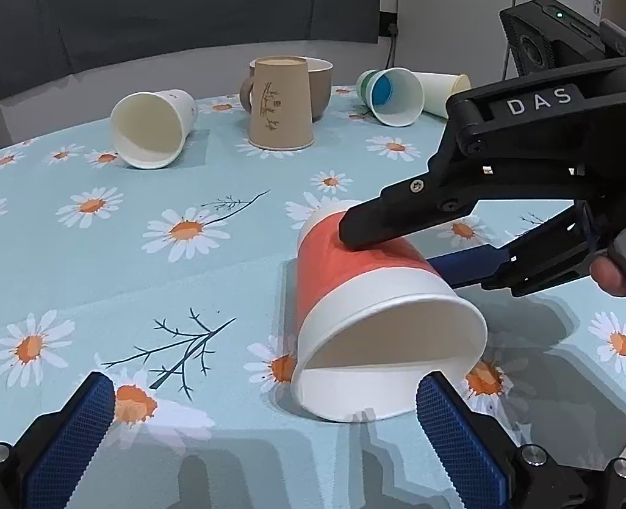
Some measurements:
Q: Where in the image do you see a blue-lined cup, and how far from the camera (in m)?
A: (x=388, y=96), 0.50 m
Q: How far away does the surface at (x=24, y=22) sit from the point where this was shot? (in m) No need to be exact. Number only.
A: 0.60
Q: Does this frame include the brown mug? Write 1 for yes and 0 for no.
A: 1
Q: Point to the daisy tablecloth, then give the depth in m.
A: (x=33, y=250), 0.22 m
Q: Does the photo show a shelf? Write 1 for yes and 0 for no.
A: 0
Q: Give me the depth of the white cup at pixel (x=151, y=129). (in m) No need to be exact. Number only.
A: 0.31
